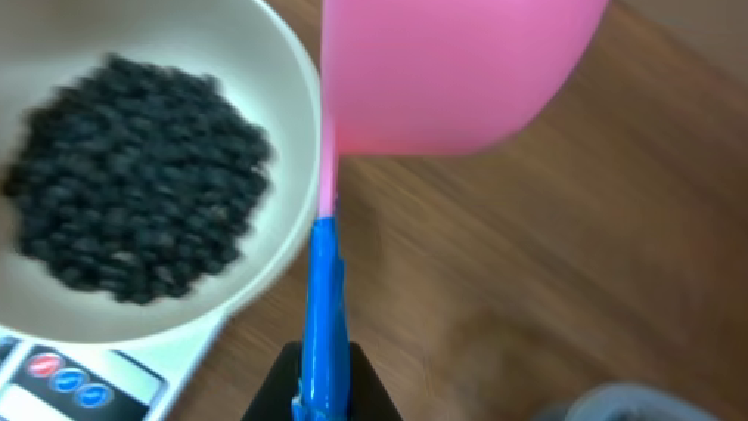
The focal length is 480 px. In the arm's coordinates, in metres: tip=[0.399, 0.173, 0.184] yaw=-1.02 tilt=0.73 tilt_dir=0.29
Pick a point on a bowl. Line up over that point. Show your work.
Bowl: at (78, 0)
Where the gripper would land: (251, 336)
Offset right in the image ~ -0.091 m
Offset up in the image ~ 0.148 m
Image right, in the arm's axes = (cos(yaw), sin(yaw)) = (cos(-1.02), sin(-1.02)) = (0.523, -0.852)
Image up, in the arm's axes = (-sin(yaw), cos(yaw)) = (0.852, 0.523)
Move = offset right * image right + offset up * image up = -0.091 * (0.523, -0.852) + 0.148 * (0.852, 0.523) = (0.079, 0.155) m
Target = tip + move = (0.399, 0.173) + (0.079, 0.155) = (0.478, 0.328) m
Distance to move = sqrt(0.079**2 + 0.155**2) = 0.174 m
Lined up before the move (within 0.02 m)? 0.174 >= 0.02, so no
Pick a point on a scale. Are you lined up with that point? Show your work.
Scale: at (74, 402)
Where the gripper would land: (251, 336)
Offset right in the image ~ -0.087 m
Offset up in the image ~ -0.031 m
Image right, in the arm's axes = (cos(yaw), sin(yaw)) = (cos(-1.02), sin(-1.02)) = (0.523, -0.852)
Image up, in the arm's axes = (-sin(yaw), cos(yaw)) = (0.852, 0.523)
Move = offset right * image right + offset up * image up = -0.087 * (0.523, -0.852) + (-0.031) * (0.852, 0.523) = (-0.072, 0.058) m
Target = tip + move = (0.399, 0.173) + (-0.072, 0.058) = (0.327, 0.231) m
Distance to move = sqrt((-0.072)**2 + 0.058**2) = 0.092 m
Lined up (within 0.02 m)? 0.092 >= 0.02, so no
